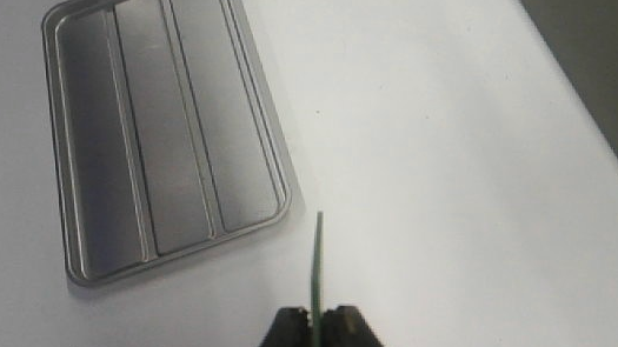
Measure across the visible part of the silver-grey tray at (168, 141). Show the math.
Actual size ~ 14.8 cm
Opposite edges: (55, 148), (263, 84)
Apparent size = sqrt((263 - 55)**2 + (148 - 84)**2) = 218 px
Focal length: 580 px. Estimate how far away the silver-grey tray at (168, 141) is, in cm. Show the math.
Distance = focal length * actual size / apparent size = 580 * 14.8 / 218 = 39.4 cm
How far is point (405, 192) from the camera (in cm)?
34.4
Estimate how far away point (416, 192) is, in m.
0.343
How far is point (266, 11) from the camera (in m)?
0.420
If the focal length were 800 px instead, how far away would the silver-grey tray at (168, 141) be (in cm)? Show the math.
Distance = focal length * actual size / apparent size = 800 * 14.8 / 218 = 54.3 cm
